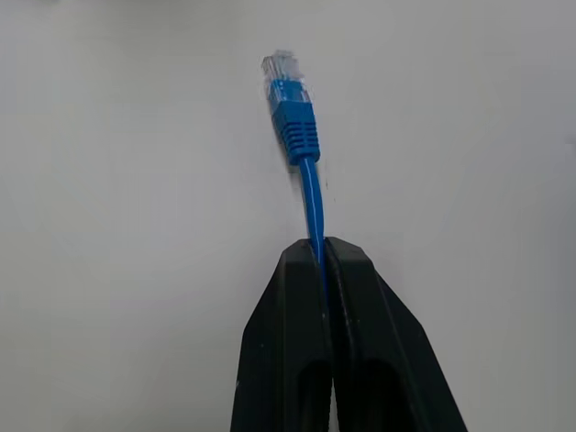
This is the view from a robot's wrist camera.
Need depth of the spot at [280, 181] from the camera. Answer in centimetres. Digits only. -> 12.3
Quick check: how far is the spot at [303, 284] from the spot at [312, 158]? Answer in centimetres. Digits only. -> 5.8
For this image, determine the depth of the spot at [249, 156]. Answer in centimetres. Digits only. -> 12.5
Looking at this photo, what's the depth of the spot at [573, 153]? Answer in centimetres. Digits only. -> 16.3
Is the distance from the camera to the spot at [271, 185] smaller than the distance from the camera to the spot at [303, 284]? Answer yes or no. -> No.
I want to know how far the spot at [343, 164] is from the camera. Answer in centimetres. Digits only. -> 13.1
